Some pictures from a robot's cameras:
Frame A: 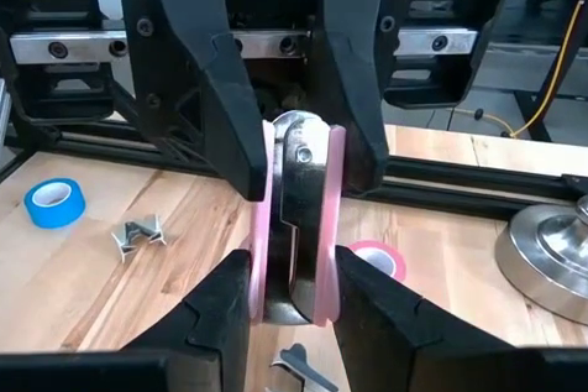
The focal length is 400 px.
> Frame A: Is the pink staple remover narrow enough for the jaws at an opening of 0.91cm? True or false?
false
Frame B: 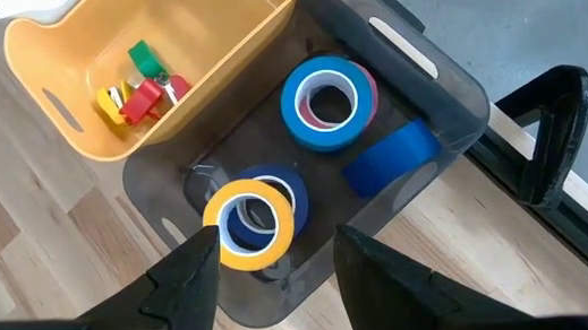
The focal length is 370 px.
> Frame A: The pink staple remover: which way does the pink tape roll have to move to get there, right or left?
left
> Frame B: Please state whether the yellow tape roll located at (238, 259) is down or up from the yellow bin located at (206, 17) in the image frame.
down
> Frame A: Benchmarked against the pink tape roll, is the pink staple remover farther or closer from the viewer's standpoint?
closer
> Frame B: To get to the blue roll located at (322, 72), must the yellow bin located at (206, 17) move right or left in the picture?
right
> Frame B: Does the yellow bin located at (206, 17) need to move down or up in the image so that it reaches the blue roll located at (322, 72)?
down
